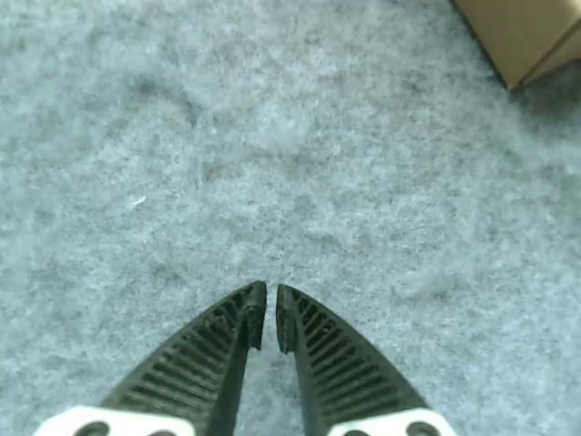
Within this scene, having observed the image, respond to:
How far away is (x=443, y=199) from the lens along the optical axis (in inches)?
5.44

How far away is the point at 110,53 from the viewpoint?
0.153 m

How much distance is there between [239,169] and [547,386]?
122 mm

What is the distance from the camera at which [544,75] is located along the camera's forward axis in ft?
0.469

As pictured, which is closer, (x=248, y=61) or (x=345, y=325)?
(x=345, y=325)

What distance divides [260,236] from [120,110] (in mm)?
69

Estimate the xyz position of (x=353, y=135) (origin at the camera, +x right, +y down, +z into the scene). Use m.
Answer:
(0.018, -0.029, 0.143)

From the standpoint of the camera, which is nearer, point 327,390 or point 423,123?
point 327,390

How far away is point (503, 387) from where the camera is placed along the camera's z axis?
0.421 ft

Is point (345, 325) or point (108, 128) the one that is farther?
point (108, 128)

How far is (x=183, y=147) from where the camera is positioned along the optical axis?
0.146m

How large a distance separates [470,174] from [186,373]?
0.354 feet

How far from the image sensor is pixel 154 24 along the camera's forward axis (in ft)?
0.504

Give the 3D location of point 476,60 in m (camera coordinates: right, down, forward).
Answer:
(0.062, -0.056, 0.145)

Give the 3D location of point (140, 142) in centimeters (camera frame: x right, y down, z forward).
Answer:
(-5.8, -2.7, 14.7)

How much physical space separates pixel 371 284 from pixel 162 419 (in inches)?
3.16

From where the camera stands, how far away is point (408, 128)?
142 millimetres

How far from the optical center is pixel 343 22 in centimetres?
15.0

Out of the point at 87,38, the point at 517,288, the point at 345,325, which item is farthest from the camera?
the point at 87,38

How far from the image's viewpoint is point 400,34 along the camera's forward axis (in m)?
0.148

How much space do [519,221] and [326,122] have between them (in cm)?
7.3

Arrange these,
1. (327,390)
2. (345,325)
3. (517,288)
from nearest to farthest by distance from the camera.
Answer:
(327,390) → (345,325) → (517,288)
